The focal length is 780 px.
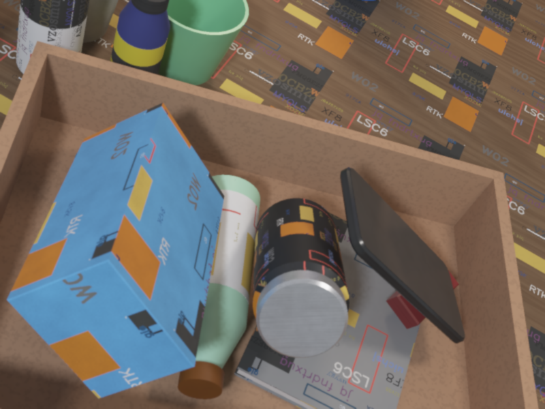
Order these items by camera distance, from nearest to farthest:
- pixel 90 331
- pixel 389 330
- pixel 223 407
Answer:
pixel 90 331
pixel 223 407
pixel 389 330

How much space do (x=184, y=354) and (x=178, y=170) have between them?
0.136 meters

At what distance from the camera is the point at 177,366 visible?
441 millimetres

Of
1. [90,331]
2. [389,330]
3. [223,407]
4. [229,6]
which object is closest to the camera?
[90,331]

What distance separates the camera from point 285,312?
0.480 m

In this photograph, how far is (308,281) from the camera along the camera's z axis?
473 millimetres

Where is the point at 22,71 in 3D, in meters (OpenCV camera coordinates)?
(-0.214, -0.113, 0.669)

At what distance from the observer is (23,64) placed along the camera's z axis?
0.662 meters

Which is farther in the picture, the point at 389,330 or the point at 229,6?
the point at 229,6

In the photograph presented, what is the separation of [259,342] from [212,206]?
10.7 cm

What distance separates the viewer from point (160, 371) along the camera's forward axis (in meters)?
0.445

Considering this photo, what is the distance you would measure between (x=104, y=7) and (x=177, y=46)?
7.5 centimetres

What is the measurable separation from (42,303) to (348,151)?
31.6cm

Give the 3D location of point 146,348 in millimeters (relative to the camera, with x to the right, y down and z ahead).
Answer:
(-70, 80, 434)

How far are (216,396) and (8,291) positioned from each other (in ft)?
0.538

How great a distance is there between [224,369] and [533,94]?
1.724ft

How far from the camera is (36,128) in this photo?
64.1cm

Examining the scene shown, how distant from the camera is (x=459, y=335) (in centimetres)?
57.6

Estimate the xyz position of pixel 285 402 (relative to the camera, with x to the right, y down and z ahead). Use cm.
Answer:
(1.0, 14.3, 56.3)

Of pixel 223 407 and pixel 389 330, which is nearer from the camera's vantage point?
pixel 223 407

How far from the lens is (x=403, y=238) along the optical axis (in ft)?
1.860

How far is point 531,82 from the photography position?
2.963 feet

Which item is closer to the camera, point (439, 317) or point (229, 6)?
point (439, 317)
